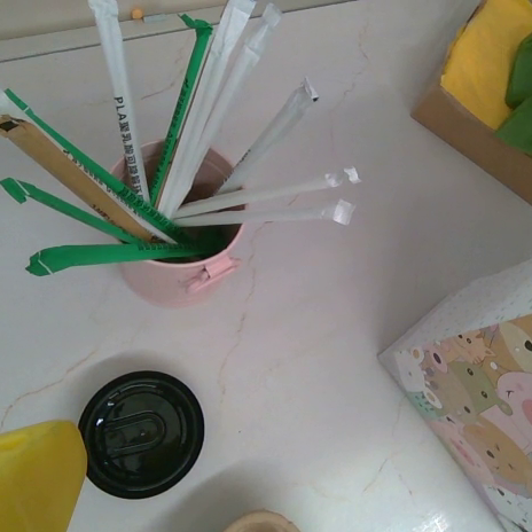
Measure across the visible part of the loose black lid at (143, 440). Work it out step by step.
Physical size ≈ 8.9 cm
Edges: (131, 372), (154, 495)
Apparent size = √((154 - 131)² + (495 - 372)²) = 125 px
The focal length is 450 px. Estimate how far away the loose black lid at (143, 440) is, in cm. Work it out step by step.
Distance = focal length × physical size / apparent size = 450 × 8.9 / 125 = 32.0 cm
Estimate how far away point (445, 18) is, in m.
0.59
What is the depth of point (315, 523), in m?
0.37
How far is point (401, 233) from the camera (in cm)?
47.4
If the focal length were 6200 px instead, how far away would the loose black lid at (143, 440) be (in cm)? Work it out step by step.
Distance = focal length × physical size / apparent size = 6200 × 8.9 / 125 = 441.4 cm
